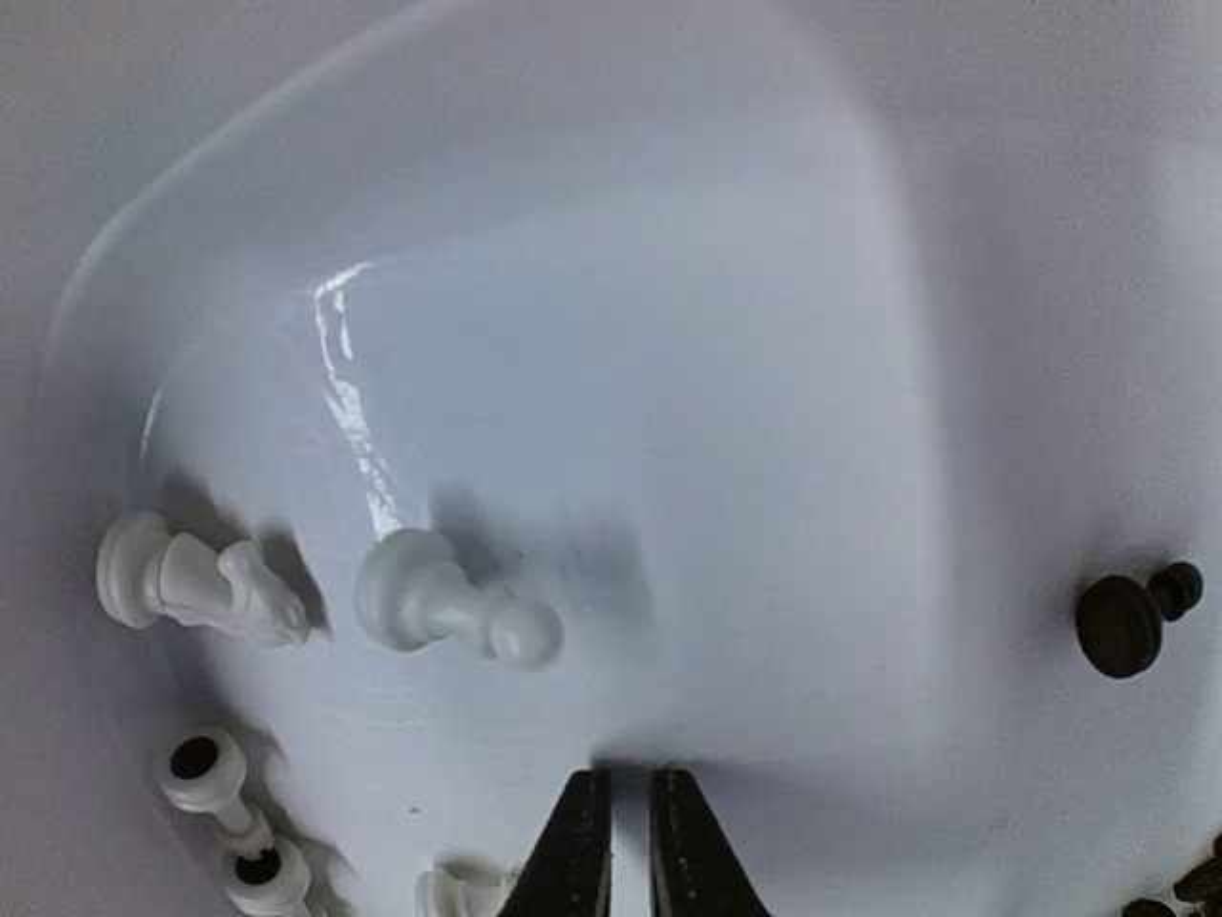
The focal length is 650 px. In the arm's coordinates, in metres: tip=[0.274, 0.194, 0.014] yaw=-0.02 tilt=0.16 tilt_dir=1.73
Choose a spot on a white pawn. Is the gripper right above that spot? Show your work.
White pawn: pixel (417, 600)
Where the gripper would land: (630, 798)
Offset right in the image ≈ -0.027 m
Offset up in the image ≈ 0.038 m
Image right, in the arm's axes = (cos(yaw), sin(yaw)) = (cos(-0.02), sin(-0.02)) = (1.000, -0.020)
Image up, in the arm's axes = (-sin(yaw), cos(yaw)) = (0.020, 1.000)
Move = offset right * image right + offset up * image up = -0.027 * (1.000, -0.020) + 0.038 * (0.020, 1.000) = (-0.026, 0.039) m
Goal = tip + move = (0.274, 0.194) + (-0.026, 0.039) = (0.248, 0.233) m
Length of the move = sqrt((-0.026)^2 + 0.039^2) = 0.047 m
Lined up (within 0.02 m)? 0.047 >= 0.02, so no
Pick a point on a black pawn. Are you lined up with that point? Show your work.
Black pawn: pixel (1121, 612)
Where the gripper would land: (630, 798)
Offset right in the image ≈ 0.072 m
Offset up in the image ≈ 0.034 m
Image right, in the arm's axes = (cos(yaw), sin(yaw)) = (cos(-0.02), sin(-0.02)) = (1.000, -0.020)
Image up, in the arm's axes = (-sin(yaw), cos(yaw)) = (0.020, 1.000)
Move = offset right * image right + offset up * image up = 0.072 * (1.000, -0.020) + 0.034 * (0.020, 1.000) = (0.073, 0.033) m
Goal = tip + move = (0.274, 0.194) + (0.073, 0.033) = (0.347, 0.227) m
Length of the move = sqrt(0.073^2 + 0.033^2) = 0.080 m
Lined up (within 0.02 m)? 0.080 >= 0.02, so no
